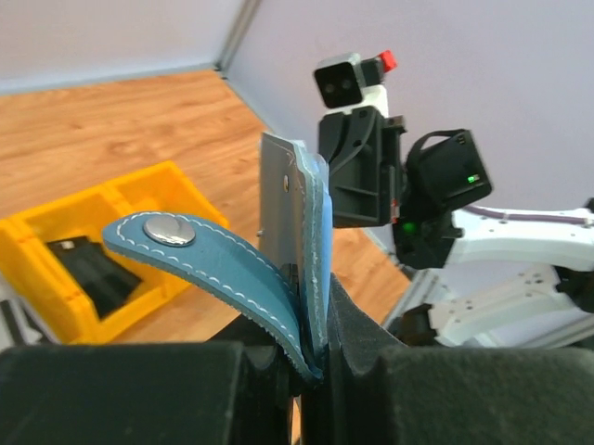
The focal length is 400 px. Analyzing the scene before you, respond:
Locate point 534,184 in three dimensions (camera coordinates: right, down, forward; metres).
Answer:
(0.463, -0.073, 0.758)

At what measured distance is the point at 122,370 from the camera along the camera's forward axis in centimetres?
3.3

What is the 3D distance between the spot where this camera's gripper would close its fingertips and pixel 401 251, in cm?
30.5

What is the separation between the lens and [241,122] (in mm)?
927

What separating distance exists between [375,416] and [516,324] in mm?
995

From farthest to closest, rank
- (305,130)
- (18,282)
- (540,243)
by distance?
(305,130)
(18,282)
(540,243)

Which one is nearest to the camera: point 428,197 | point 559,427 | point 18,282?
point 559,427

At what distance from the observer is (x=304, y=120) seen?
1001 millimetres

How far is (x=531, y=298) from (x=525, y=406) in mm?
588

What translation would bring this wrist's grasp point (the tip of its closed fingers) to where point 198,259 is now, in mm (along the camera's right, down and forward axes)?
(-26, -12, -64)

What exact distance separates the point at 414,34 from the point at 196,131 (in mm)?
478

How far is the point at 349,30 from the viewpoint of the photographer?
85.0 centimetres

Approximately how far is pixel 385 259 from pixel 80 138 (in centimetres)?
64.6

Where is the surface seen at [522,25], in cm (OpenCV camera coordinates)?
(39.1, -34.1, 67.3)

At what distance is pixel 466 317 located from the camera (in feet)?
1.93

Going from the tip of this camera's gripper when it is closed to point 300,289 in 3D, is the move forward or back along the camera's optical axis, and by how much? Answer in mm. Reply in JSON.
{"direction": "back", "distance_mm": 54}

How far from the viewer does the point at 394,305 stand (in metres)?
0.83

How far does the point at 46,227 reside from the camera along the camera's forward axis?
52.2cm

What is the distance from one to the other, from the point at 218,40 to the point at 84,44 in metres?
0.35

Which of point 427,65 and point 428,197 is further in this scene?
point 427,65

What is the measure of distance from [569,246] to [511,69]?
1.353ft

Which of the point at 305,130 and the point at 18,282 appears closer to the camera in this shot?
the point at 18,282

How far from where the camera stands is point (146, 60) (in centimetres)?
85.4

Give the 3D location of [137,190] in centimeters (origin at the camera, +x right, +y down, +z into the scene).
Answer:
(-24.3, -4.9, 62.2)

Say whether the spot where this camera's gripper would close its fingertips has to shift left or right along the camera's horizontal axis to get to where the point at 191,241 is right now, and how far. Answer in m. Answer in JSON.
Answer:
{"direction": "left", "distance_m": 0.028}

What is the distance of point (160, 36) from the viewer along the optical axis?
83.1cm

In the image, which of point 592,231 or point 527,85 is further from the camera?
point 527,85
